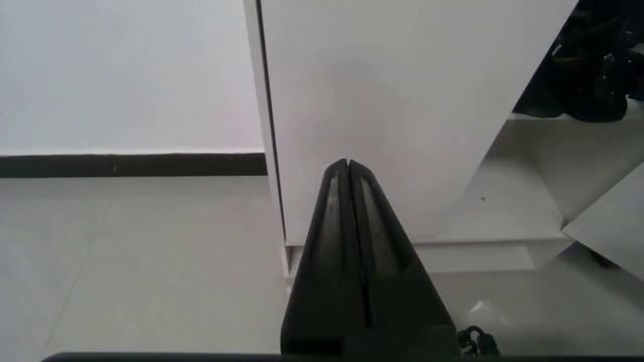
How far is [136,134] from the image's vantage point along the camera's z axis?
1.861 ft

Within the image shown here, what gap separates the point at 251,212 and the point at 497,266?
1.449 ft

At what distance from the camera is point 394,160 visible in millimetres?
322

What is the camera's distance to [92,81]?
493mm

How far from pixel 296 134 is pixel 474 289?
0.435 meters

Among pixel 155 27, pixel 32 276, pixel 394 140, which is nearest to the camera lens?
pixel 394 140

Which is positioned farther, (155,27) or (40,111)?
(40,111)

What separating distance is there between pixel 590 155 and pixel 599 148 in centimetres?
1.6

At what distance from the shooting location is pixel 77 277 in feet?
1.730

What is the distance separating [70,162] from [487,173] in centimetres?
72.3

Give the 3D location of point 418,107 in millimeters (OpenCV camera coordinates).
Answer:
(82, -65, 274)

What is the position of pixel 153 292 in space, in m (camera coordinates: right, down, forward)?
(-0.262, 0.169, 0.517)

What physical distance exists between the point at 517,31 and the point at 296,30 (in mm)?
155

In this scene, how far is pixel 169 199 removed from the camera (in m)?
0.611

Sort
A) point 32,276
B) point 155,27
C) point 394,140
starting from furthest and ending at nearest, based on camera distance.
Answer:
point 32,276, point 155,27, point 394,140

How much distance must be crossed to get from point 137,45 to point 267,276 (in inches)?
15.37

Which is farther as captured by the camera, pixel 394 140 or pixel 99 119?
pixel 99 119

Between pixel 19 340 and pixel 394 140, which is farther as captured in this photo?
pixel 19 340

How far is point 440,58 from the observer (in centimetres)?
24.1

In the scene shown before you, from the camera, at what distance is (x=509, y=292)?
542mm

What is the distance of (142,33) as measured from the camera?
0.445 metres

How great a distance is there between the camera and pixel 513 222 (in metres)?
0.469

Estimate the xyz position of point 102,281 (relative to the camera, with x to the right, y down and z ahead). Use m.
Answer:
(-0.348, 0.154, 0.525)
